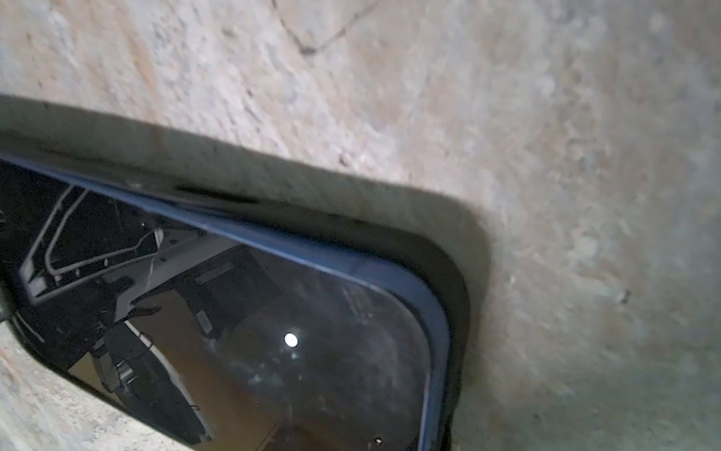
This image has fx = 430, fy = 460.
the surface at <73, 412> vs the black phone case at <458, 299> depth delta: 4.3 inches
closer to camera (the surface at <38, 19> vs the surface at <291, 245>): the surface at <291, 245>
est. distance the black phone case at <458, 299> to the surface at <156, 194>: 2.5 inches
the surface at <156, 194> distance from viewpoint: 3.6 inches
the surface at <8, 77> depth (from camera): 4.8 inches
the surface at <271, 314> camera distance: 3.6 inches
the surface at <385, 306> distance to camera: 3.0 inches
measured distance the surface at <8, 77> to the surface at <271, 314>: 3.6 inches
